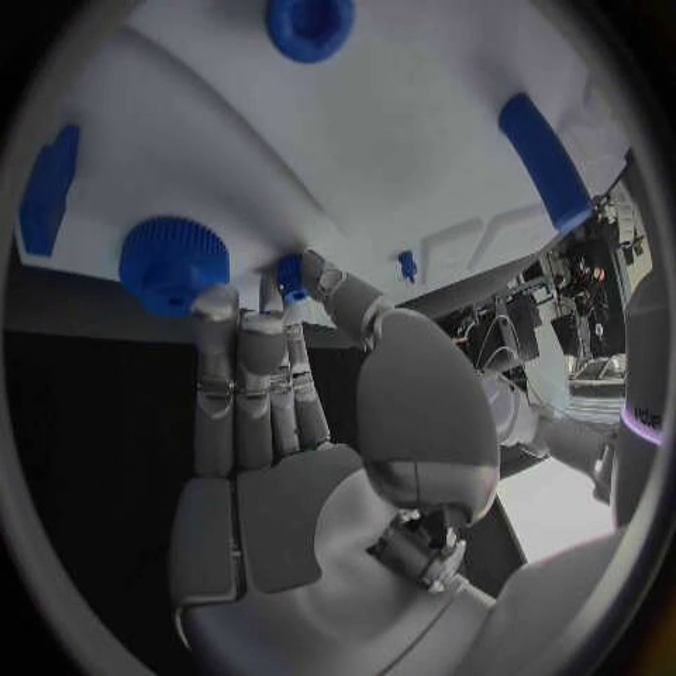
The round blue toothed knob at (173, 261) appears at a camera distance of 0.06 meters.
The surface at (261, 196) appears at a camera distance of 0.07 meters.
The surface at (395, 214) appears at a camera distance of 0.10 meters.
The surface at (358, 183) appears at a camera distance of 0.07 meters.
